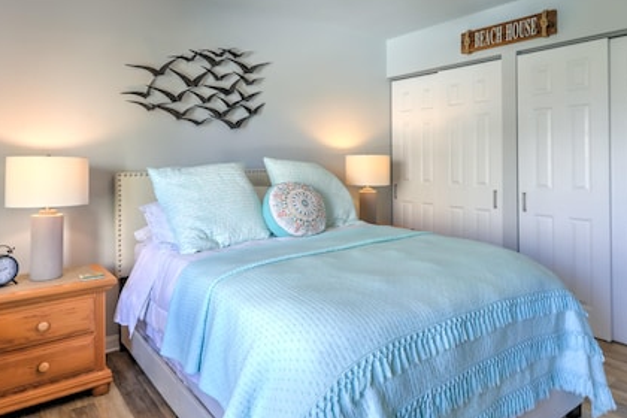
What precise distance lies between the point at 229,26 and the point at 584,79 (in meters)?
2.49

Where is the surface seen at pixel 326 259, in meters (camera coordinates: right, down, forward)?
(0.05, 0.21, 1.88)

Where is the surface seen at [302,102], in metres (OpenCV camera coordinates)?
(-0.10, -0.91, 3.43)

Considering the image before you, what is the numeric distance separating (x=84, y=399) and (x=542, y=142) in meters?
3.24

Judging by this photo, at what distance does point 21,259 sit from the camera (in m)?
2.35

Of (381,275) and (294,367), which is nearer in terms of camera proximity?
(294,367)

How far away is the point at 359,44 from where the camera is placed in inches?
148

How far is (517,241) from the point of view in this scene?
3.23 m

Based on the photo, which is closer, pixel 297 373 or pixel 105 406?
pixel 297 373

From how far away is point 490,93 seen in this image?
3.27 metres

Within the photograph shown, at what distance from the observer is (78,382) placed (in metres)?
2.10

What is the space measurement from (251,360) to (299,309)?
0.65 ft

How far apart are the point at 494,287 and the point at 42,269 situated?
2.09 m

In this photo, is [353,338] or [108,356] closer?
[353,338]

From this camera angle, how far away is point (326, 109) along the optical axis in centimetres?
360

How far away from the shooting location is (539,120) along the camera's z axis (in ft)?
9.84

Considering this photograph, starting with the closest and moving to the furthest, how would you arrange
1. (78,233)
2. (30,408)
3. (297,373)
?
1. (297,373)
2. (30,408)
3. (78,233)

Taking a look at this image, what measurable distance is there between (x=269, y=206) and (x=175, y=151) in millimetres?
881

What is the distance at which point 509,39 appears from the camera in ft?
9.87

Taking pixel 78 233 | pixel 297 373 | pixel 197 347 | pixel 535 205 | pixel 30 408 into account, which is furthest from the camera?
pixel 535 205

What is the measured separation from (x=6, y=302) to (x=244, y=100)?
1.93 m

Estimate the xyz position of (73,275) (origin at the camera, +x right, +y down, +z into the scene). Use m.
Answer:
(-1.26, 0.34, 2.20)

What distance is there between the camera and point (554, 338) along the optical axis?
176cm
